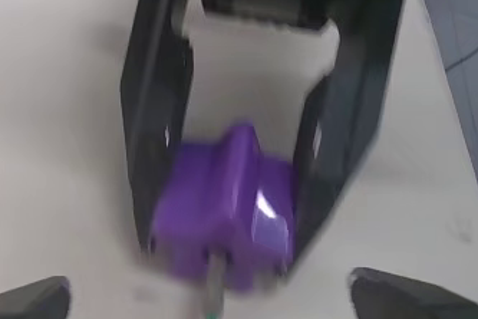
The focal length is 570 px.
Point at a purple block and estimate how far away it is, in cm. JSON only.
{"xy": [226, 201], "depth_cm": 12.3}
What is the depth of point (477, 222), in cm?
16.7
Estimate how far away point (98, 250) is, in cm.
14.4
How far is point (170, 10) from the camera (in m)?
0.134
